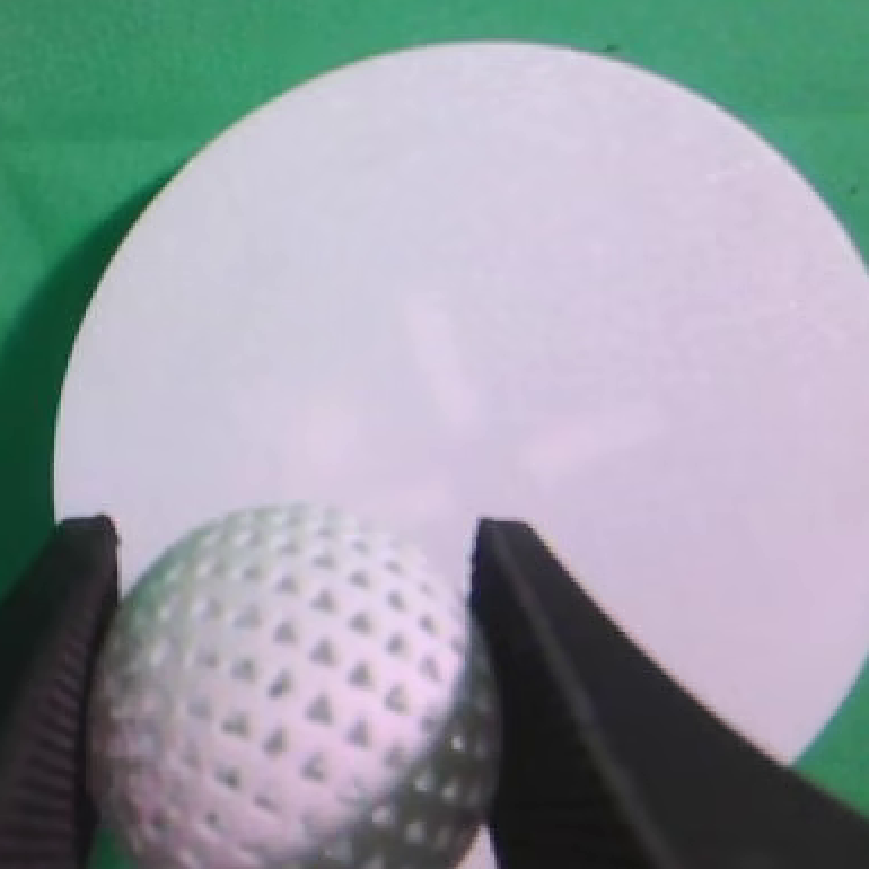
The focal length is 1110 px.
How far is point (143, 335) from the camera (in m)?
0.161
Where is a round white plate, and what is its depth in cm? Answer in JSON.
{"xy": [475, 281], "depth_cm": 15.9}
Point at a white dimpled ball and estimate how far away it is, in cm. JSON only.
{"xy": [294, 739], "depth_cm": 8.9}
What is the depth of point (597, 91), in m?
0.156
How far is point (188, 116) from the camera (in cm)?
17.2
